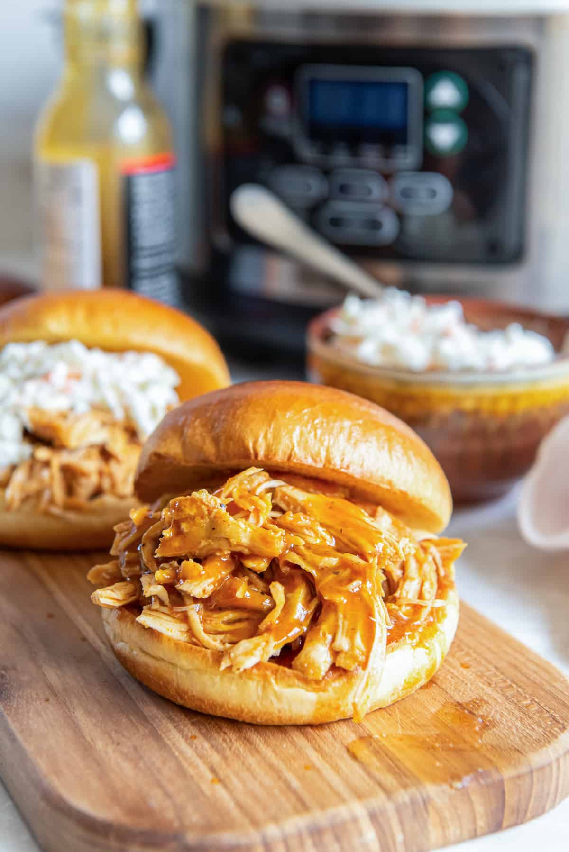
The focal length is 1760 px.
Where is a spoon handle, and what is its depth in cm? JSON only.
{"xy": [295, 238], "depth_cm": 79.9}
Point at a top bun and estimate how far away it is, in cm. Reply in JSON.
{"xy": [298, 448], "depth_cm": 55.7}
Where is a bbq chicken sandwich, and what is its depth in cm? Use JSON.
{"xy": [281, 558], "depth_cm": 54.9}
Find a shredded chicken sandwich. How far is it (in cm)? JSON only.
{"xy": [278, 577], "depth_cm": 55.3}
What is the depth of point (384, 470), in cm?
56.5
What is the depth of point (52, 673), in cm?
57.0
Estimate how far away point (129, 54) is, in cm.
82.6
